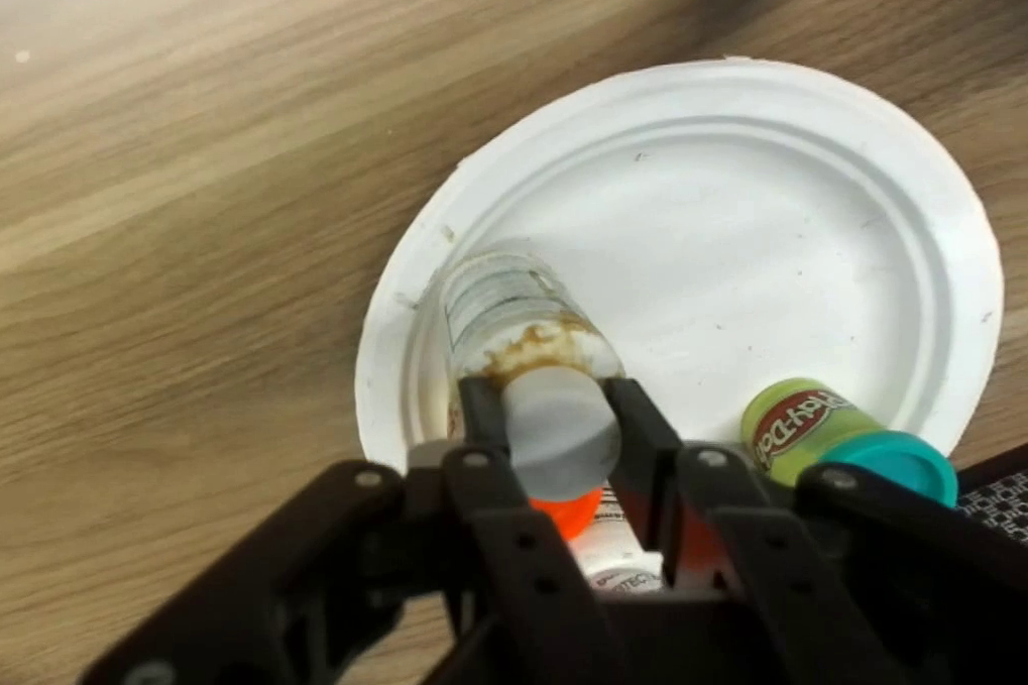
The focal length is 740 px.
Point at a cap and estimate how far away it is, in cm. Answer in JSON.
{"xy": [887, 451], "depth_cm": 22.9}
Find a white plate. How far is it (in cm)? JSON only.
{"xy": [749, 212], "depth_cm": 24.8}
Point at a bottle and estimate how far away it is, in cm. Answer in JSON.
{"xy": [524, 340], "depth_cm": 17.3}
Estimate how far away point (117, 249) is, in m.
0.247
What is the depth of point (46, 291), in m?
0.253
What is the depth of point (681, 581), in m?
0.121
